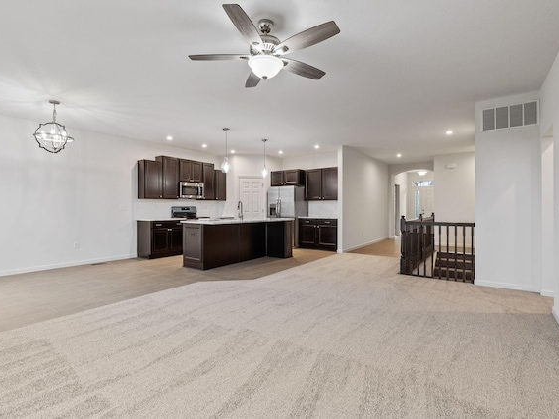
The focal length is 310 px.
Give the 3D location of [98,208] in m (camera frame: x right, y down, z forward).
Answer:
(-3.78, -0.02, 6.28)

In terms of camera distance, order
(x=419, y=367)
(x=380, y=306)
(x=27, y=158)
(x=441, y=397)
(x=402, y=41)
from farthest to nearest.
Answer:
1. (x=27, y=158)
2. (x=380, y=306)
3. (x=402, y=41)
4. (x=419, y=367)
5. (x=441, y=397)

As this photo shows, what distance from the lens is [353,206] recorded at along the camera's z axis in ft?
28.0

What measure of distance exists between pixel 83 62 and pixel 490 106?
210 inches

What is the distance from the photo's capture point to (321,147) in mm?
8117

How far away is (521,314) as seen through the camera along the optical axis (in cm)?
334

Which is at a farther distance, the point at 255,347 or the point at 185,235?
the point at 185,235

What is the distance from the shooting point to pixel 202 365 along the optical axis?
2181mm

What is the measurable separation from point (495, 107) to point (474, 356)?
3729mm

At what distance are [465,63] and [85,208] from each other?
6711mm

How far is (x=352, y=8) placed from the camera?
2443 millimetres

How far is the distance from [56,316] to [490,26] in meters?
4.99

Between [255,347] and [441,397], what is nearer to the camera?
[441,397]

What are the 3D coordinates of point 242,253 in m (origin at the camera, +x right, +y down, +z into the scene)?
(-0.79, 0.93, 6.42)

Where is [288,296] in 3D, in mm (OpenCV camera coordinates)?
(107, 1108, 3886)

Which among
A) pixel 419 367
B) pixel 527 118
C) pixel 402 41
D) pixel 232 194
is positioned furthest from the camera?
pixel 232 194

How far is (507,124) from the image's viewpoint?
14.4 feet

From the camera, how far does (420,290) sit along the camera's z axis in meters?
4.23

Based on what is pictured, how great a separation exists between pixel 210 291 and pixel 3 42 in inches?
134

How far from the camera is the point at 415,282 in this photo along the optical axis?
15.6 feet

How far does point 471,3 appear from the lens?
7.92 feet

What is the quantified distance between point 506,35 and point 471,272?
13.1 feet

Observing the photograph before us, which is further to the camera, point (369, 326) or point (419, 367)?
point (369, 326)
